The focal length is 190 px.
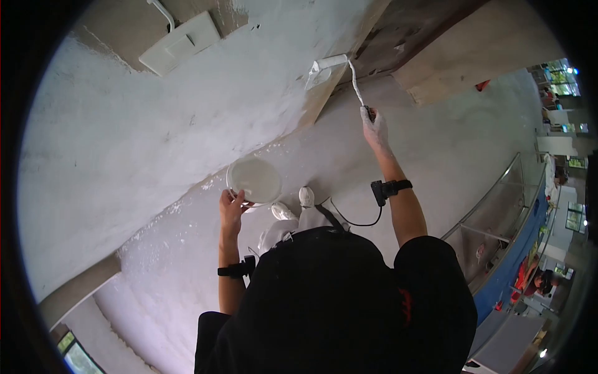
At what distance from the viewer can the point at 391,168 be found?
44.3cm

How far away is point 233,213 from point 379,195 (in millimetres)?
382

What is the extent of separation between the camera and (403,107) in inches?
58.50

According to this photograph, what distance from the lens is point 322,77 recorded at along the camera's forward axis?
1.917 ft

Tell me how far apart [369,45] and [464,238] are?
227.4 cm

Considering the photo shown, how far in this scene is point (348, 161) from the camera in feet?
4.909

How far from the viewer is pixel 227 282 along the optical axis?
39.8 cm

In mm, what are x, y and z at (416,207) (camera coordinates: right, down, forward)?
(259, 23, 412)

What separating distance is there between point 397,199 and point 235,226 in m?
0.411

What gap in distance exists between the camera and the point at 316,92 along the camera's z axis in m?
0.725

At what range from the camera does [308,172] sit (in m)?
1.464

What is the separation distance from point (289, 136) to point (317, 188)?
0.453m

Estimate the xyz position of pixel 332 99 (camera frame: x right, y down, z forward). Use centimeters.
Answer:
(19.4, -82.7, 146.1)

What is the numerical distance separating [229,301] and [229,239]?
0.156 metres

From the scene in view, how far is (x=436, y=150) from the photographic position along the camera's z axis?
4.845 ft

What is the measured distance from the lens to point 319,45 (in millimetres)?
370

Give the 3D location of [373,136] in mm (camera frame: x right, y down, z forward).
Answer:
(166, -159, 460)
